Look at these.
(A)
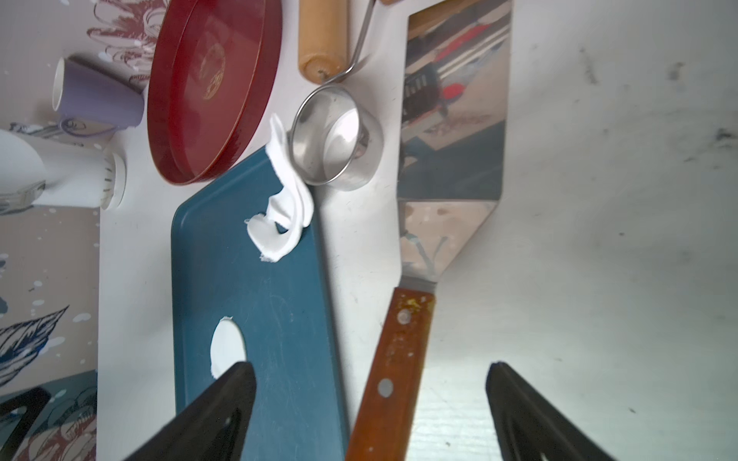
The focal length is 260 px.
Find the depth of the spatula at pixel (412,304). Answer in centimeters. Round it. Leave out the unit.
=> 13
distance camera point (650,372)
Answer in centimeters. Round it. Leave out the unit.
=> 12
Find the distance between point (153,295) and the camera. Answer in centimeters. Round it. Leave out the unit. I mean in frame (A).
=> 42
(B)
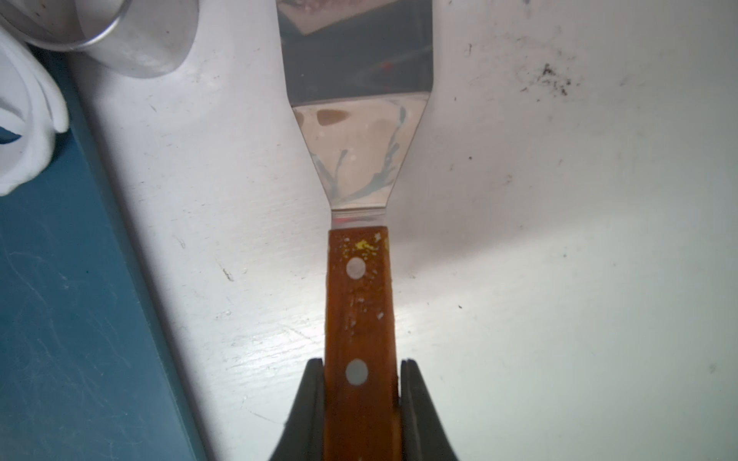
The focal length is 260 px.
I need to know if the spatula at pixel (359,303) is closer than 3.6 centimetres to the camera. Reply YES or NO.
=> NO
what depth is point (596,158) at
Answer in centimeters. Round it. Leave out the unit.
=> 13
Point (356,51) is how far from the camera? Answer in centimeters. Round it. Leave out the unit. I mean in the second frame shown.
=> 12
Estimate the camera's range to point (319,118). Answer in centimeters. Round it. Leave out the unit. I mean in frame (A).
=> 22
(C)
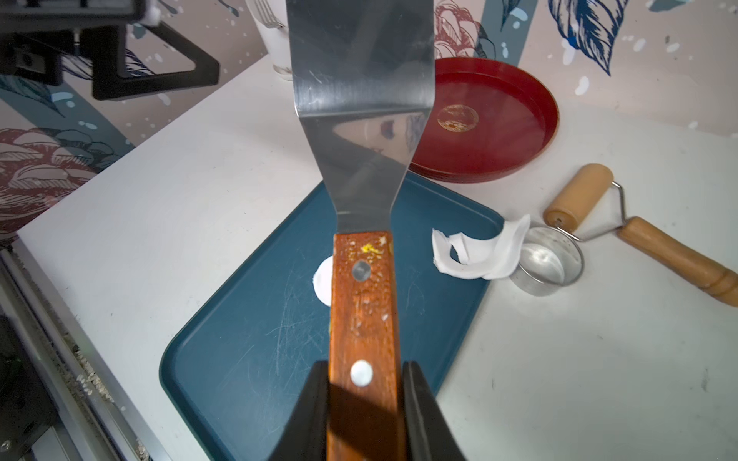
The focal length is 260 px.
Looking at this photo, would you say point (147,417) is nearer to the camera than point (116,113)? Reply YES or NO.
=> YES
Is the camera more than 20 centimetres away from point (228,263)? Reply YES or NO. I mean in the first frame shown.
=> YES
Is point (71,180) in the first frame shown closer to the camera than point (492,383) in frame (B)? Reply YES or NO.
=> NO
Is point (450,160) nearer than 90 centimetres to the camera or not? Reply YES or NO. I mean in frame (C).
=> YES
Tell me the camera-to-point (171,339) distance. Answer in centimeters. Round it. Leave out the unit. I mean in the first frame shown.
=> 37
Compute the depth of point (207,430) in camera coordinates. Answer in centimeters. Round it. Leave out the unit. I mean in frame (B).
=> 17
